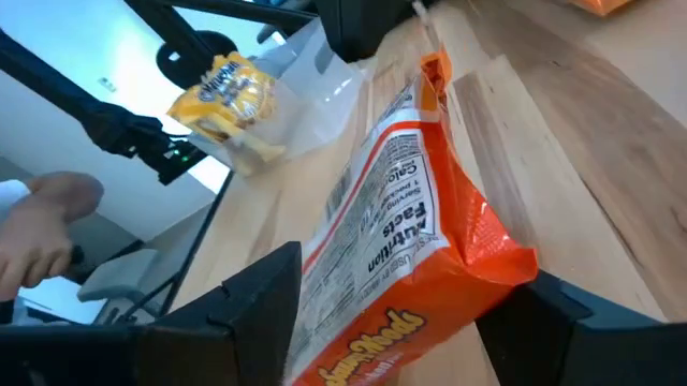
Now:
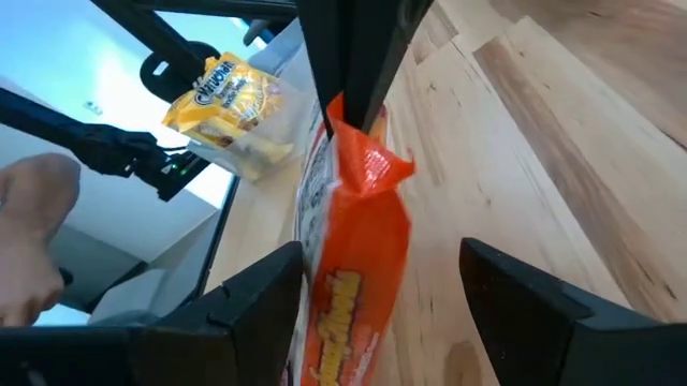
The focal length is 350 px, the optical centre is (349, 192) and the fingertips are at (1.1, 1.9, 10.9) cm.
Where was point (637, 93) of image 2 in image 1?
[571, 143]
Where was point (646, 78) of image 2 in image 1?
[581, 130]
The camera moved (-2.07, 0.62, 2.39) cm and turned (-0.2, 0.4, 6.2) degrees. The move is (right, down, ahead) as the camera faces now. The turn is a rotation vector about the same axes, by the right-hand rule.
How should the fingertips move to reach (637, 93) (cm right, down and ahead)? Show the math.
Same point in image 1: (571, 143)
Lens distortion: small
Without the rotation = (571, 143) rotated by (0.2, -0.4, -6.2) degrees = (561, 118)
Disparity in x = 561 - 637 = -76 px
Pixels from centre = 561 - 349 = 212 px
Depth = (focal length * move right - pixels from centre * move ahead) / disparity = (350 * (-2.07) - 212 * 2.39) / (-76) = (-724.5 - 506.68) / (-76) = -1231.18 / (-76) = 16.2 cm
Right of the camera: about 13.5 cm
Down from the camera: about -4.7 cm
Offset = (right, down, depth) - fingertips = (13.5, -4.7, 16.2) - (1.1, 1.9, 10.9) = (12.4, -6.6, 5.3) cm
Between the fingers? no
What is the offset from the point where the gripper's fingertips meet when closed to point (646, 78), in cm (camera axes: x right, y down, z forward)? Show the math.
Same point in image 1: (581, 130)
Lens distortion: small
Without the rotation = (581, 130) rotated by (0.2, -0.4, -6.2) degrees = (570, 105)
Disparity in x = 570 - 646 = -76 px
Pixels from centre = 570 - 349 = 221 px
Depth = (focal length * move right - pixels from centre * move ahead) / disparity = (350 * (-2.07) - 221 * 2.39) / (-76) = (-724.5 - 528.19) / (-76) = -1252.69 / (-76) = 16.5 cm
Right of the camera: about 14.2 cm
Down from the camera: about -5.4 cm
Offset = (right, down, depth) - fingertips = (14.2, -5.4, 16.5) - (1.1, 1.9, 10.9) = (13.1, -7.3, 5.6) cm
Between the fingers? no
